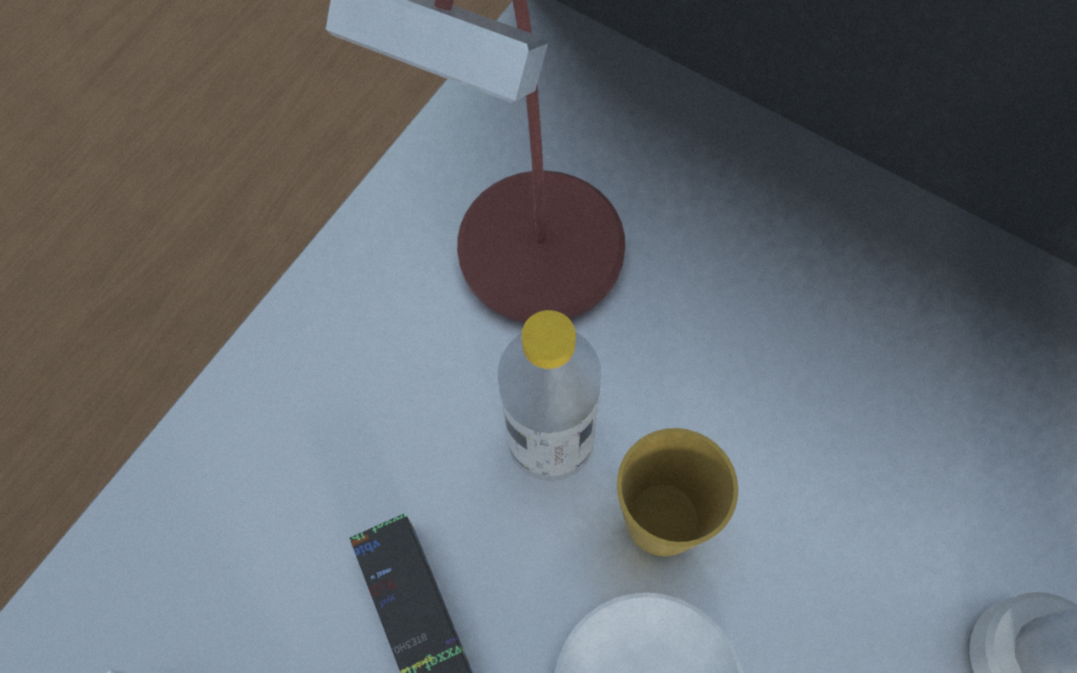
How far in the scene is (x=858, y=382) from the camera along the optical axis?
0.750 meters

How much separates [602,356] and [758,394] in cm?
11.8

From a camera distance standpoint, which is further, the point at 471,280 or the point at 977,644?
the point at 471,280

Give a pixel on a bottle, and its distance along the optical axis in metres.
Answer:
(549, 397), 0.585 metres

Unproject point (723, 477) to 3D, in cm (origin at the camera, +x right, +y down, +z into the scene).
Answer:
(11.8, 9.0, 64.5)

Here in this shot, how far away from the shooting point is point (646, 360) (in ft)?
2.493

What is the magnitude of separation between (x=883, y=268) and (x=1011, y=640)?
286mm

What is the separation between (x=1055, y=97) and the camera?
2.179 ft

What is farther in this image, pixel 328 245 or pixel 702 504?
pixel 328 245

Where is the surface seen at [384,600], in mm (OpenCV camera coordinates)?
(-99, 171, 654)

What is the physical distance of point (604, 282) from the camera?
76.6 centimetres

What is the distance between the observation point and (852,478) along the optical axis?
72.2 centimetres

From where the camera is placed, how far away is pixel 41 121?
5.367 ft

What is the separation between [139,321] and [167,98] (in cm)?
39.7

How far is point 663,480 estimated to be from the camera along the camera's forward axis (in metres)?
0.712

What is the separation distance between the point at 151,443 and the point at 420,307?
22.1 centimetres

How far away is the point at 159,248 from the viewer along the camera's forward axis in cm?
154.2

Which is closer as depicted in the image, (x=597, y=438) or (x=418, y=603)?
(x=418, y=603)
